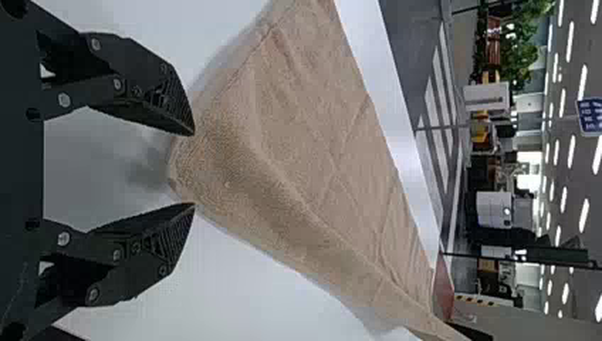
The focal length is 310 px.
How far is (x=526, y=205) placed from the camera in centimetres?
806.9

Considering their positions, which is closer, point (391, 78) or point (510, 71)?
point (391, 78)

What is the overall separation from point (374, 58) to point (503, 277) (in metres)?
11.999

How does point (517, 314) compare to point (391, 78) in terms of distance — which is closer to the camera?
point (391, 78)

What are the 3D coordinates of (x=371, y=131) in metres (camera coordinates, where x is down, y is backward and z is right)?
(-0.062, -0.508, 0.115)

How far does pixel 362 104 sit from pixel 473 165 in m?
9.955

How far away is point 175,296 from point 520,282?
12.733 metres

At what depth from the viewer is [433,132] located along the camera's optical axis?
499.6 cm

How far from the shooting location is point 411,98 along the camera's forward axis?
386.6cm

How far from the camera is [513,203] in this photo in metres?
8.148

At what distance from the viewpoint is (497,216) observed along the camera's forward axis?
796.5cm

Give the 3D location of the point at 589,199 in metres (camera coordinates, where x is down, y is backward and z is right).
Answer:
(0.743, -7.439, 7.049)

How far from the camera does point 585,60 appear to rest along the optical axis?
25.677 feet

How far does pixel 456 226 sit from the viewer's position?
23.196 feet

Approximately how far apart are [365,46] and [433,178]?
16.006ft

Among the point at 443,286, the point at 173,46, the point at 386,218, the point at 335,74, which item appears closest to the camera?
the point at 173,46

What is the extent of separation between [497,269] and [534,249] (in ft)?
21.834

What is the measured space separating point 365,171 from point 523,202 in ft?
31.570

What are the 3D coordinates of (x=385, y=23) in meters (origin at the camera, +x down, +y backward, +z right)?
(-1.465, -3.073, 0.846)

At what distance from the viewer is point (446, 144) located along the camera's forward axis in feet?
19.794

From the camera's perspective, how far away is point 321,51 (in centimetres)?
38.6

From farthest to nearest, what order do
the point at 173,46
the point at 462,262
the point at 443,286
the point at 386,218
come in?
the point at 462,262, the point at 443,286, the point at 386,218, the point at 173,46

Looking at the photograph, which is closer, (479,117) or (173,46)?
(173,46)
